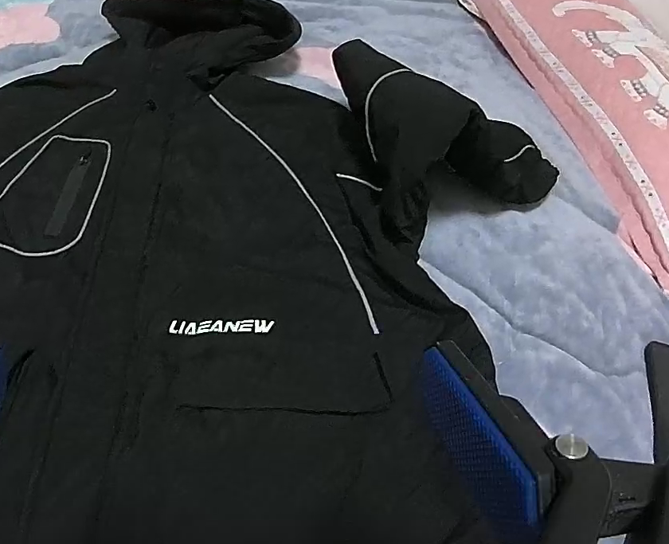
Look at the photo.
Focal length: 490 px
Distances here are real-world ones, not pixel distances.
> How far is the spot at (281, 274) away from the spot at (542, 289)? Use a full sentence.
Measured in 3D, the distance from the spot at (281, 274) to the spot at (542, 289) is 26.0 centimeters.
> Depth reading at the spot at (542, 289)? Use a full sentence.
The camera sees the spot at (542, 289) at a depth of 45.8 centimeters.
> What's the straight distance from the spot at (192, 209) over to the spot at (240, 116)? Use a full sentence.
Taking depth into account, the spot at (192, 209) and the spot at (240, 116) are 16.1 centimeters apart.
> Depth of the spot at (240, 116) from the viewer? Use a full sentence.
The depth of the spot at (240, 116) is 52.8 centimeters.
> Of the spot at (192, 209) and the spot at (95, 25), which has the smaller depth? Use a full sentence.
From the camera's viewpoint, the closer of the spot at (192, 209) and the spot at (95, 25) is the spot at (192, 209).
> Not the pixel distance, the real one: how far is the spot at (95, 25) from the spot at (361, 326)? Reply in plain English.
Straight-line distance, the spot at (95, 25) to the spot at (361, 326): 63.8 centimeters.
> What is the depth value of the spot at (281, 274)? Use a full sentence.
Relative to the camera, the spot at (281, 274) sits at a depth of 39.1 centimeters.
